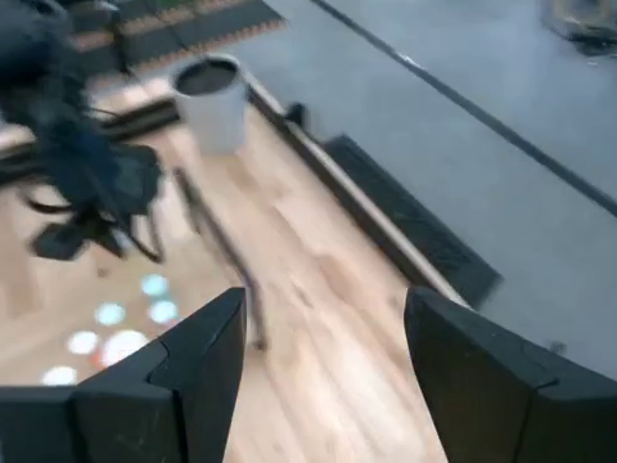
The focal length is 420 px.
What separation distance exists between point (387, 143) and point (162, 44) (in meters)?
1.763

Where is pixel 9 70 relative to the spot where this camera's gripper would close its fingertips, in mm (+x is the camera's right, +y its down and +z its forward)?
(-257, -156, 229)

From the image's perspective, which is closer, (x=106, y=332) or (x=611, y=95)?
(x=106, y=332)

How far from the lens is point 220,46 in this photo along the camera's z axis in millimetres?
2839

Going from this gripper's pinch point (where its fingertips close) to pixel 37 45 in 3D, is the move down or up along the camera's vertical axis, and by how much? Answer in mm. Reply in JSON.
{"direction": "up", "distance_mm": 179}

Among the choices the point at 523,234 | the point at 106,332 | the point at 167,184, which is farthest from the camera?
the point at 523,234

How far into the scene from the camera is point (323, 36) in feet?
9.496

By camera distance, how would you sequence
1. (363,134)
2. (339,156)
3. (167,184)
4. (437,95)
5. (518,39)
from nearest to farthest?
(167,184), (339,156), (363,134), (437,95), (518,39)

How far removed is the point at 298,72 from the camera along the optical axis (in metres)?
2.630

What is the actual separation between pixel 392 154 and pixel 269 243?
62.55 inches

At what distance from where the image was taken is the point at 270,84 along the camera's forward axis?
2.556 metres

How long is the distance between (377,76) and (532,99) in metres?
0.871

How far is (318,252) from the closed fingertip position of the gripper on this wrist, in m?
0.552

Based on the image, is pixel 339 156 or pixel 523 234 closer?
pixel 339 156

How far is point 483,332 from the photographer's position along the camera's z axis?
8.0cm

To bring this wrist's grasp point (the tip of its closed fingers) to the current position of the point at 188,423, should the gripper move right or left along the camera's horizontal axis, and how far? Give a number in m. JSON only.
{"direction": "left", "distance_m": 0.023}

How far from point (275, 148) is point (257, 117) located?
0.352 feet

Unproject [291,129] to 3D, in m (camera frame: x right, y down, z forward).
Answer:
(-0.035, -0.200, 0.825)

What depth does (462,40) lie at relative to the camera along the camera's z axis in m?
2.788

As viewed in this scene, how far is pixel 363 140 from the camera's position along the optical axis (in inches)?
86.67

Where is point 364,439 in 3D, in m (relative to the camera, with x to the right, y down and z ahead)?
(0.066, 0.246, 0.498)

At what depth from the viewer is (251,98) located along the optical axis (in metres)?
0.905

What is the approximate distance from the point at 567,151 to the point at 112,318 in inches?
88.19

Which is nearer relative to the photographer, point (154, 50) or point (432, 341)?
point (432, 341)

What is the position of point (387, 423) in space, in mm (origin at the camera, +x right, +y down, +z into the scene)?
(95, 231, 509)

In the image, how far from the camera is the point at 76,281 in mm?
624

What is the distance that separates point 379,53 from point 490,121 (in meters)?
0.888
